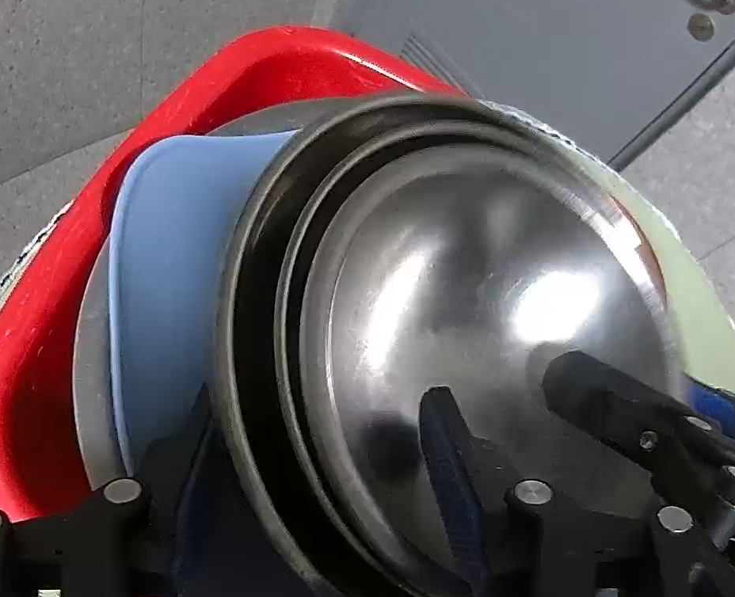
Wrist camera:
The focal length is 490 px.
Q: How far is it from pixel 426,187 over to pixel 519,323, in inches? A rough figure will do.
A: Measured in 3D, the distance from pixel 426,187 to pixel 519,323 is 2 in.
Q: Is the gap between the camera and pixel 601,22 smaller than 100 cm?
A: yes
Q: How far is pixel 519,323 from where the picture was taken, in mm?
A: The depth of pixel 519,323 is 150 mm.
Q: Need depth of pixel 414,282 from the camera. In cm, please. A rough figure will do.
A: The camera is separated from pixel 414,282 by 13 cm.
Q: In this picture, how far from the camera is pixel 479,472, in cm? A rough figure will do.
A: The camera sees pixel 479,472 at a depth of 8 cm.
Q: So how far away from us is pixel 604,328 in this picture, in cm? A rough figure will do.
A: The range from the camera to pixel 604,328 is 16 cm.
